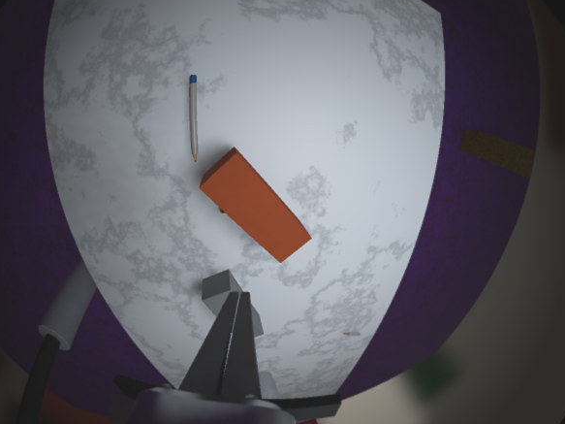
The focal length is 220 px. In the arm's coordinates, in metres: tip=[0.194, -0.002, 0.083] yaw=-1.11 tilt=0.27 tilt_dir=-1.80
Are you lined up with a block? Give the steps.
Block: at (254, 206)
Where the gripper would land: (232, 229)
Offset right in the image ≈ 0.023 m
Offset up in the image ≈ 0.046 m
Image right, in the arm's axes = (cos(yaw), sin(yaw)) = (cos(-1.11), sin(-1.11)) = (0.445, -0.896)
Image up, in the arm's axes = (-sin(yaw), cos(yaw)) = (0.896, 0.445)
Move = offset right · image right + offset up · image up = 0.023 · (0.445, -0.896) + 0.046 · (0.896, 0.445) = (0.051, 0.000) m
New position = tip + move = (0.194, -0.002) + (0.051, 0.000) = (0.245, -0.002) m
Distance to move = √(0.051² + 0.000²) = 0.051 m
Lined up (within 0.02 m)? 0.051 ≥ 0.02, so no
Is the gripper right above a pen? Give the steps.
Pen: at (193, 115)
Where the gripper would land: (232, 229)
Offset right in the image ≈ -0.027 m
Offset up in the image ≈ 0.128 m
Image right, in the arm's axes = (cos(yaw), sin(yaw)) = (cos(-1.11), sin(-1.11)) = (0.445, -0.896)
Image up, in the arm's axes = (-sin(yaw), cos(yaw)) = (0.896, 0.445)
Move = offset right · image right + offset up · image up = -0.027 · (0.445, -0.896) + 0.128 · (0.896, 0.445) = (0.103, 0.081) m
New position = tip + move = (0.194, -0.002) + (0.103, 0.081) = (0.297, 0.079) m
Distance to move = √(0.103² + 0.081²) = 0.131 m
Lined up (within 0.02 m)? 0.131 ≥ 0.02, so no
